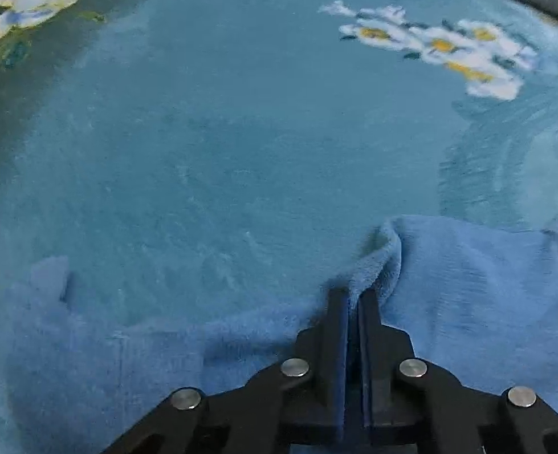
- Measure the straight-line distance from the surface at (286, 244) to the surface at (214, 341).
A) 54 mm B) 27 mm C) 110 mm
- A)
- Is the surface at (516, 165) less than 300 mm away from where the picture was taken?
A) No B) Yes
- B)
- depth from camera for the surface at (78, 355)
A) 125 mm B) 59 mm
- A)
